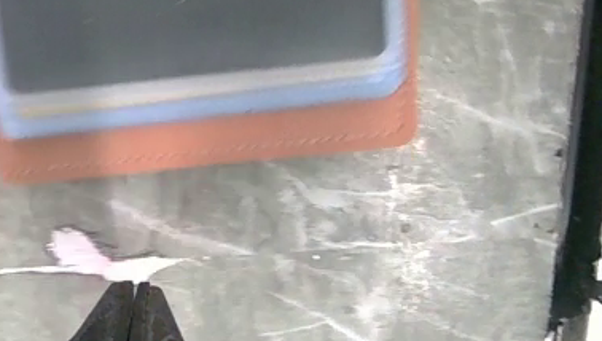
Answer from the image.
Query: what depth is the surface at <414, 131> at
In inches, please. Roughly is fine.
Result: The depth is 7 in.
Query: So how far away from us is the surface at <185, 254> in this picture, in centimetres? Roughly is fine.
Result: About 18 cm.
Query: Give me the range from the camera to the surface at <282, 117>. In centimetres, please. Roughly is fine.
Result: Depth: 18 cm.
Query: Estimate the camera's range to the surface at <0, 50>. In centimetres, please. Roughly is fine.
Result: About 16 cm.
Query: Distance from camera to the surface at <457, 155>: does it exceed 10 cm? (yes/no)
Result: yes
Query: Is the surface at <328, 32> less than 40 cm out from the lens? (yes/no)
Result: yes
